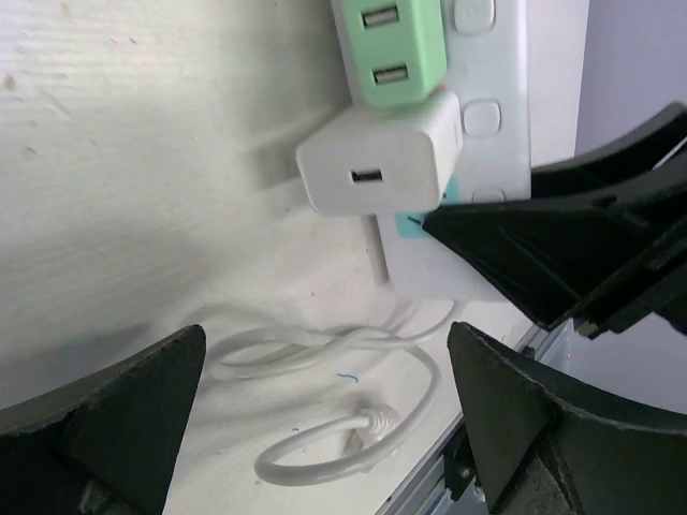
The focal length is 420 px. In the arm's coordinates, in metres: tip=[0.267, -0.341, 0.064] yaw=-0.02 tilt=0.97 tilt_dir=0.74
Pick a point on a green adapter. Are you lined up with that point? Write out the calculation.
Green adapter: pixel (394, 37)
Spot straight below the gripper: (238, 295)
Error right in the image ≈ 0.027 m
Error up in the image ≈ 0.100 m
Image right, in the arm's axes = (cos(yaw), sin(yaw)) = (cos(-0.02), sin(-0.02)) = (1.000, -0.020)
Image up, in the arm's axes = (-sin(yaw), cos(yaw)) = (0.020, 1.000)
Move = error right × image right + error up × image up = 0.027 × (1.000, -0.020) + 0.100 × (0.020, 1.000) = (0.029, 0.099) m
New position = tip + move = (0.267, -0.341) + (0.029, 0.099) = (0.296, -0.242) m
Distance to move = √(0.029² + 0.099²) = 0.103 m
Lined up (within 0.02 m)? 0.103 ≥ 0.02, so no
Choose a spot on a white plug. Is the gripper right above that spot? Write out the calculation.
White plug: pixel (373, 161)
Spot straight below the gripper: (238, 295)
Error right in the image ≈ 0.024 m
Error up in the image ≈ 0.058 m
Image right, in the arm's axes = (cos(yaw), sin(yaw)) = (cos(-0.02), sin(-0.02)) = (1.000, -0.020)
Image up, in the arm's axes = (-sin(yaw), cos(yaw)) = (0.020, 1.000)
Move = error right × image right + error up × image up = 0.024 × (1.000, -0.020) + 0.058 × (0.020, 1.000) = (0.025, 0.058) m
New position = tip + move = (0.267, -0.341) + (0.025, 0.058) = (0.292, -0.283) m
Distance to move = √(0.025² + 0.058²) = 0.063 m
Lined up (within 0.02 m)? 0.063 ≥ 0.02, so no
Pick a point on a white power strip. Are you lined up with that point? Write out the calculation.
White power strip: pixel (485, 31)
Spot straight below the gripper: (238, 295)
Error right in the image ≈ 0.073 m
Error up in the image ≈ 0.109 m
Image right, in the arm's axes = (cos(yaw), sin(yaw)) = (cos(-0.02), sin(-0.02)) = (1.000, -0.020)
Image up, in the arm's axes = (-sin(yaw), cos(yaw)) = (0.020, 1.000)
Move = error right × image right + error up × image up = 0.073 × (1.000, -0.020) + 0.109 × (0.020, 1.000) = (0.075, 0.108) m
New position = tip + move = (0.267, -0.341) + (0.075, 0.108) = (0.342, -0.233) m
Distance to move = √(0.075² + 0.108²) = 0.131 m
Lined up (within 0.02 m)? 0.131 ≥ 0.02, so no
